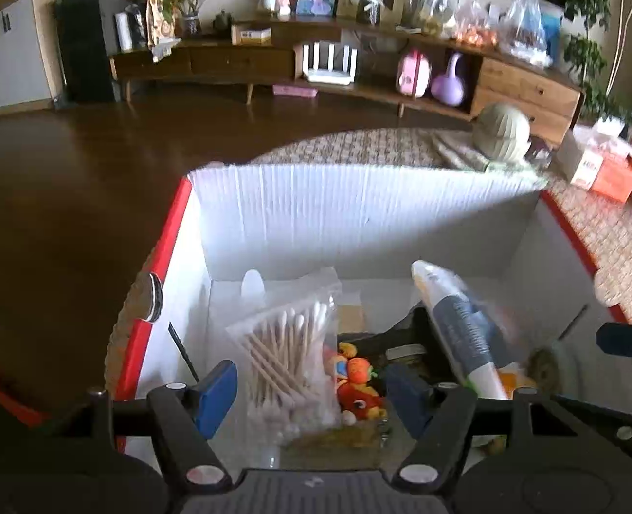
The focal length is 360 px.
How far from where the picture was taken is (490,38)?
4.280ft

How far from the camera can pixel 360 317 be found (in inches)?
9.93

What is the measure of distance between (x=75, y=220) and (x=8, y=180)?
2.659ft

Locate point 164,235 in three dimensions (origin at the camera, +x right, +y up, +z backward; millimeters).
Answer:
(-82, 12, -186)

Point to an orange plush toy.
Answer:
(358, 387)

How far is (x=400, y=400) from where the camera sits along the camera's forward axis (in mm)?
110

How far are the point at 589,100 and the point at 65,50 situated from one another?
9.630ft

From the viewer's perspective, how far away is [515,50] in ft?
4.164

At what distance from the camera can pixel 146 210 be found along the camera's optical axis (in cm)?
121.0

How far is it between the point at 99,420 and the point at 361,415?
13.5 centimetres

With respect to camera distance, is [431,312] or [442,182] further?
[442,182]

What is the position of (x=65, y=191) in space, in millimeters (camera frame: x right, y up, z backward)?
(-1091, 304, -1305)

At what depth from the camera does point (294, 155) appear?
17.99 inches

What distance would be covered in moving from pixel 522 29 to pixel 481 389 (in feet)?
5.758

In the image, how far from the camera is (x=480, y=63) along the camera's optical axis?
128.2 centimetres

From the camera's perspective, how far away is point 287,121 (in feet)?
5.455

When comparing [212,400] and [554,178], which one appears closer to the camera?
[212,400]

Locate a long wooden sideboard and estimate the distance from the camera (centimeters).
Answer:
(414, 78), 143.6 centimeters

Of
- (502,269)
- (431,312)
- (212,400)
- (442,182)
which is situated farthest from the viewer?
(502,269)
